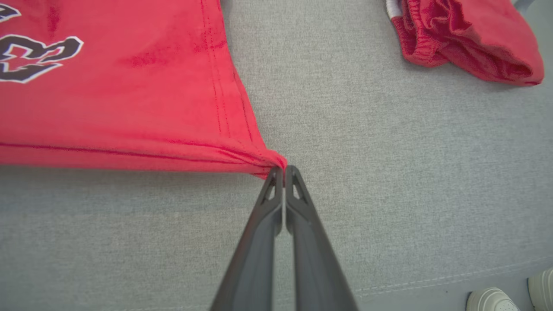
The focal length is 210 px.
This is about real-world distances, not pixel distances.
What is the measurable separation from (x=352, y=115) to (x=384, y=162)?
0.048m

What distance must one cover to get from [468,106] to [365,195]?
0.451 ft

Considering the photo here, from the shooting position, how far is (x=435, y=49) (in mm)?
184

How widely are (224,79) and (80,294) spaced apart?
0.212 metres

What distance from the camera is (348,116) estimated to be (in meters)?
0.187

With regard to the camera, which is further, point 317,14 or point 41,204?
point 317,14

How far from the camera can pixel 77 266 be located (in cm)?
15.9

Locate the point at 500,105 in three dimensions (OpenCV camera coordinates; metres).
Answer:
(0.221, -0.049, 0.199)

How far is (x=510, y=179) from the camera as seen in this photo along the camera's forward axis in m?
0.183

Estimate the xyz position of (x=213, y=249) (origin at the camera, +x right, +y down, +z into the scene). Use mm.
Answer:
(-48, 73, 163)

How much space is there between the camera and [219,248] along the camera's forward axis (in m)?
0.163

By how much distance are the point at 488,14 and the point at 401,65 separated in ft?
0.270

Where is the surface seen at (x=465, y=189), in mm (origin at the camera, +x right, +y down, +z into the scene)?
(163, 30, 179)

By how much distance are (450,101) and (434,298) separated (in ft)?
0.570

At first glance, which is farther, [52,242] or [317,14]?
[317,14]

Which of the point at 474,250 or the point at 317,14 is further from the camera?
the point at 317,14

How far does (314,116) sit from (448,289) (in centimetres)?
18.3

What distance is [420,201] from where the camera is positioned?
0.174 meters

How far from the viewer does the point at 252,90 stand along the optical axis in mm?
189

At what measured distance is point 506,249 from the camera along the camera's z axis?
0.573ft

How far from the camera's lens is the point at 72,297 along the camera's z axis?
0.519ft
